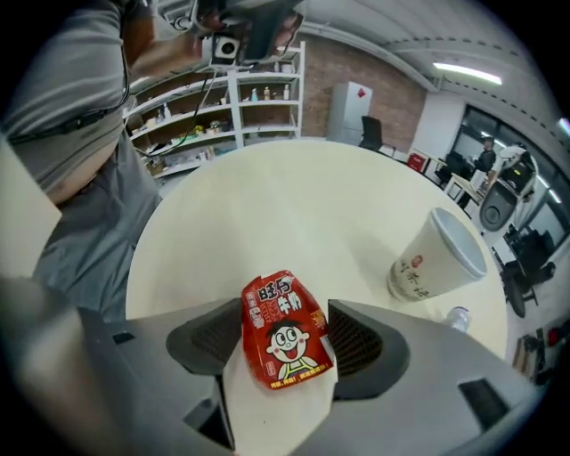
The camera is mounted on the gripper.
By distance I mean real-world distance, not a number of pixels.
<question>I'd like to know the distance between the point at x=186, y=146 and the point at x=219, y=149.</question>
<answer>0.6 m</answer>
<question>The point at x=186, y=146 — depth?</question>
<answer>2.0 m</answer>
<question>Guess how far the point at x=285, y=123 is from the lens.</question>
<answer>2.2 m</answer>
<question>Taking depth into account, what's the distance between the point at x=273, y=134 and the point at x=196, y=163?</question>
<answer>1.6 m</answer>
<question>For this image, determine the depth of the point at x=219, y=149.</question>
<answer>2.2 m</answer>
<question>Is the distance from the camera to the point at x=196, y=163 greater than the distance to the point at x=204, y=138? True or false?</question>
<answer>true</answer>
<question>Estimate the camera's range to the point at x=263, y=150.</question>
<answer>0.4 m</answer>
